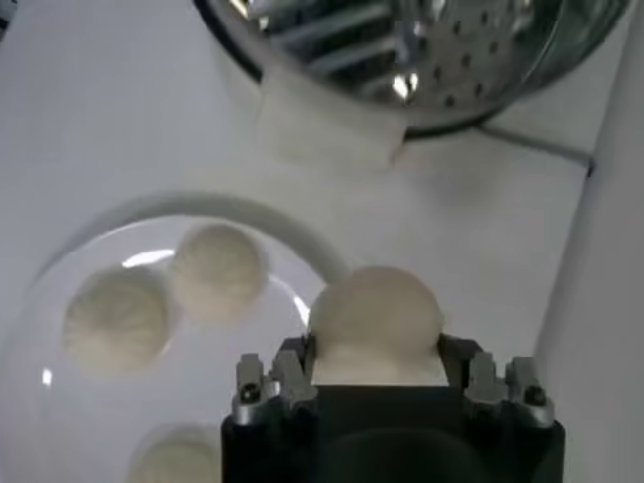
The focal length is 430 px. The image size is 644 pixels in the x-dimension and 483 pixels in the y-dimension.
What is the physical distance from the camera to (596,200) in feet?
1.546

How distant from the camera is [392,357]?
8.55 inches

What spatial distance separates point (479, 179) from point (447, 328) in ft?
0.578

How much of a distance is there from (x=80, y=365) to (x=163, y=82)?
11.09 inches

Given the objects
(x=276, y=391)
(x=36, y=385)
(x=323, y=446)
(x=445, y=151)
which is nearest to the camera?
(x=323, y=446)

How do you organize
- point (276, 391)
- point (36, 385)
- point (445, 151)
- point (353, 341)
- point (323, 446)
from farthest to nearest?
1. point (445, 151)
2. point (36, 385)
3. point (353, 341)
4. point (276, 391)
5. point (323, 446)

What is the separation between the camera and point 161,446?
424 millimetres

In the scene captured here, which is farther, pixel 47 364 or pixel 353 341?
pixel 47 364

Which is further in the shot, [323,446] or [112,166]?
[112,166]

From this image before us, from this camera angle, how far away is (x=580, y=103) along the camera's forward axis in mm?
508

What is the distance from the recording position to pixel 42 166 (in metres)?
0.421

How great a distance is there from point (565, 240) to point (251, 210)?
1.215ft

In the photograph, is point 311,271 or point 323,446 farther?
point 311,271

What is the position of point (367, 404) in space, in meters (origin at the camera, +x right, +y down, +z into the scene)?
(0.016, 0.058, 0.151)

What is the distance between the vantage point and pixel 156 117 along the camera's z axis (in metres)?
0.437

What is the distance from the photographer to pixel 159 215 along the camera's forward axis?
1.427 ft

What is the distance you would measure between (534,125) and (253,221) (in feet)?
1.151

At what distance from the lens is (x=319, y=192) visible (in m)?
0.459

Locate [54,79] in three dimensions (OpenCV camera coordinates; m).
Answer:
(-0.251, -0.153, 0.425)

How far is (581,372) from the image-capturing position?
42.5 centimetres

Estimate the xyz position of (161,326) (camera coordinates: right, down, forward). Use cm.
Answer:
(-15.3, 8.1, 42.6)

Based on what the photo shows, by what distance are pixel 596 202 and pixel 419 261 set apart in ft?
0.719

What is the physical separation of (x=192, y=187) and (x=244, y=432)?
34.0 cm
